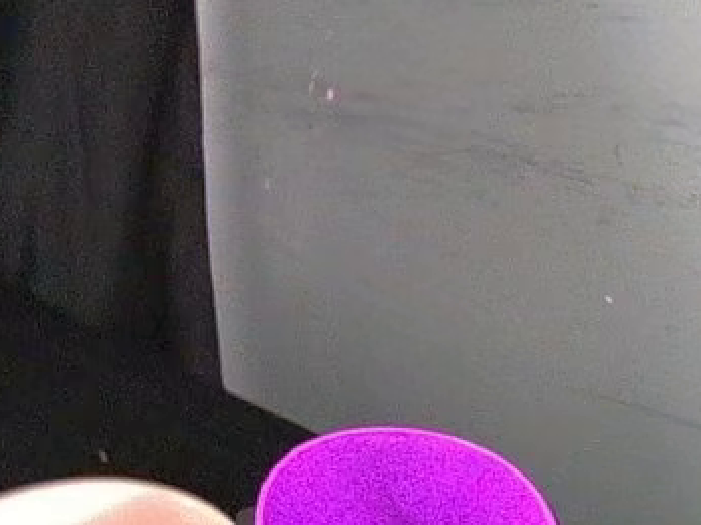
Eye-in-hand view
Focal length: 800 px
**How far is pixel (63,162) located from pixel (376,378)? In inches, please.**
17.2

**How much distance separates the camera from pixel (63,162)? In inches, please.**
35.8

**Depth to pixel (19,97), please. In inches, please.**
34.1

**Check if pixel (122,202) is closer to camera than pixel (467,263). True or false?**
False.

